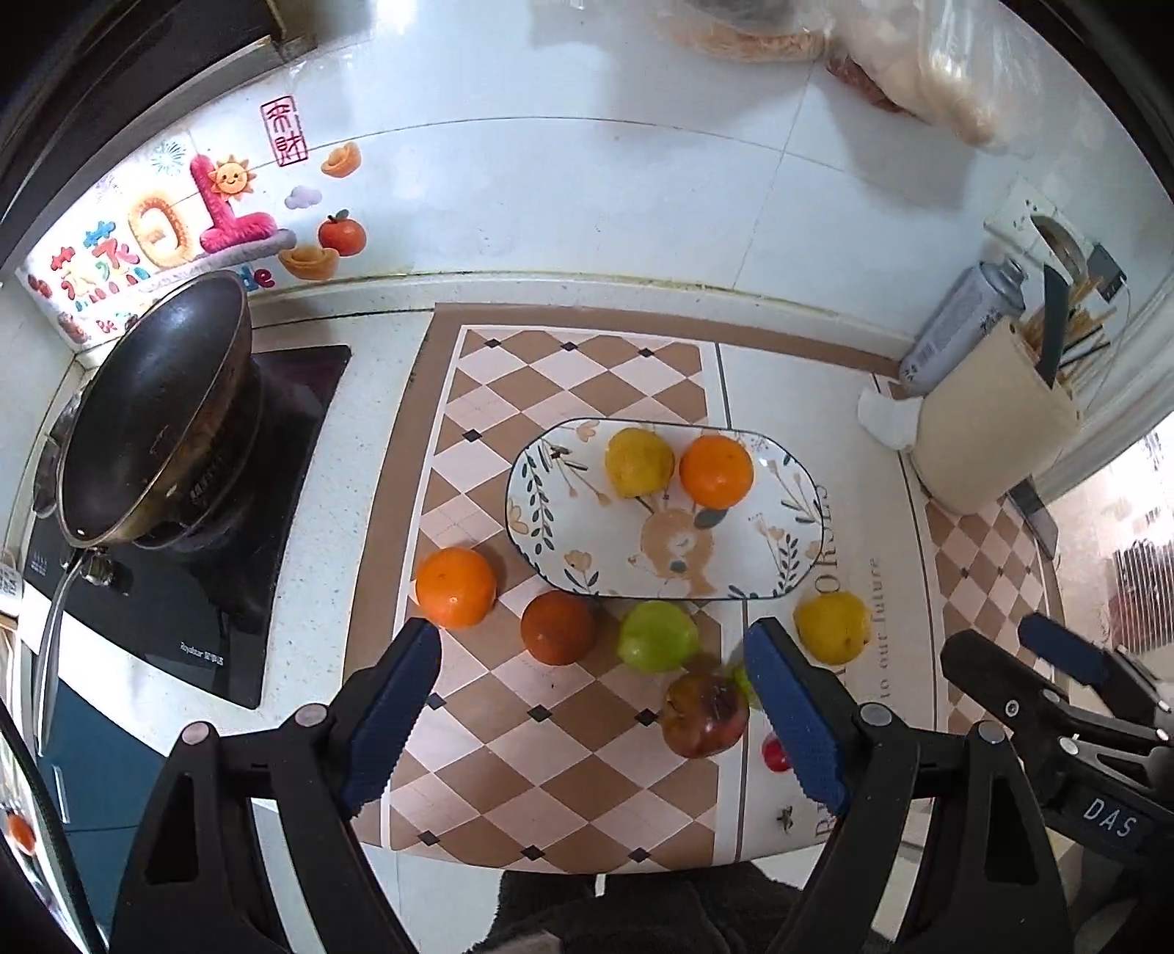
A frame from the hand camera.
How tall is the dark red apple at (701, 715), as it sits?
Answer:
6.0 centimetres
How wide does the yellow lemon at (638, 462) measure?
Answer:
5.5 centimetres
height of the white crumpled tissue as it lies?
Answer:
3.8 centimetres
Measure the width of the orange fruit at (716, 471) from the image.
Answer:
6.2 centimetres
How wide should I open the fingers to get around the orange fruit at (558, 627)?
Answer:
5.2 centimetres
